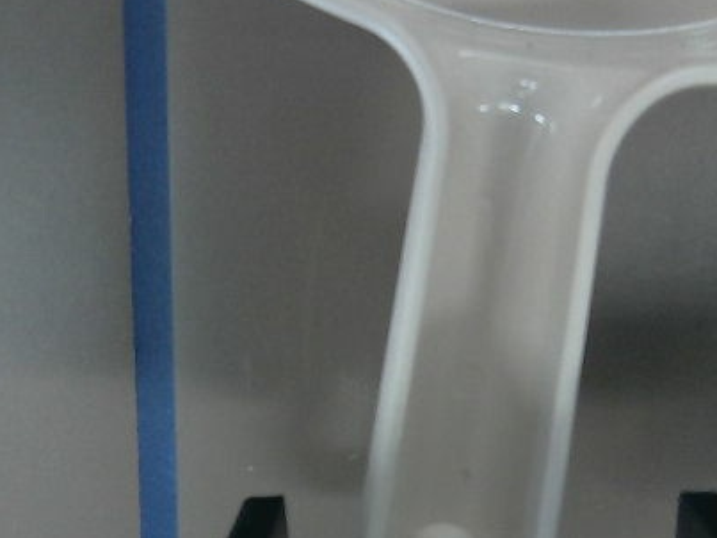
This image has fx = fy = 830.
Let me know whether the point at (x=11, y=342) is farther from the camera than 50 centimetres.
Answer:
no
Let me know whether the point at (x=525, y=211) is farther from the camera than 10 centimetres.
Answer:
yes
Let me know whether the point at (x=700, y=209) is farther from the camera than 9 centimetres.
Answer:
yes
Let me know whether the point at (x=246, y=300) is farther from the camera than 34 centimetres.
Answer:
no
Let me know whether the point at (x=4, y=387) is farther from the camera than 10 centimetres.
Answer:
yes
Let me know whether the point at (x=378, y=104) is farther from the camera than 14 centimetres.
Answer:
yes
